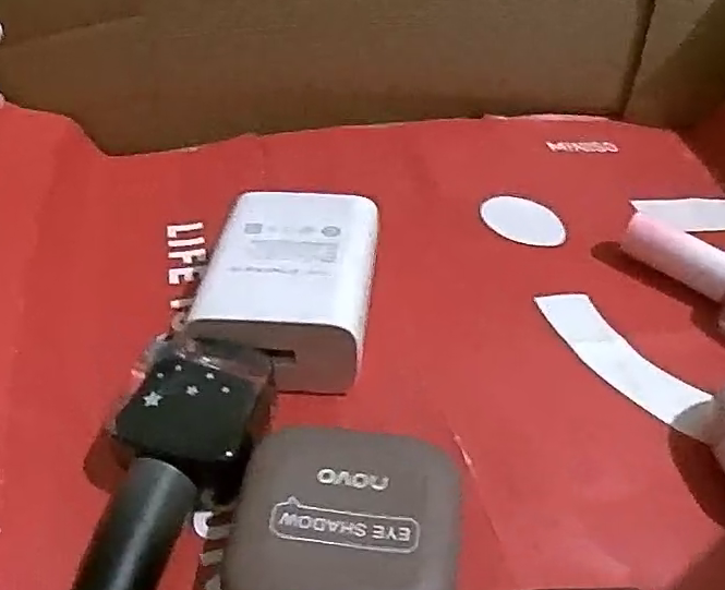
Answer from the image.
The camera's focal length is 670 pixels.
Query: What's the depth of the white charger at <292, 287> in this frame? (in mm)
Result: about 170 mm
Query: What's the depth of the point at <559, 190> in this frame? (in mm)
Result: about 261 mm
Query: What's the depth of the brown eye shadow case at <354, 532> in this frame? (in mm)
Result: about 127 mm
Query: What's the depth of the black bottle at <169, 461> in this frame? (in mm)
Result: about 140 mm
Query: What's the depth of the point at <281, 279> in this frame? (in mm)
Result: about 172 mm
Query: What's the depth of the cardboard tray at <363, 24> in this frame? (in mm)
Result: about 255 mm
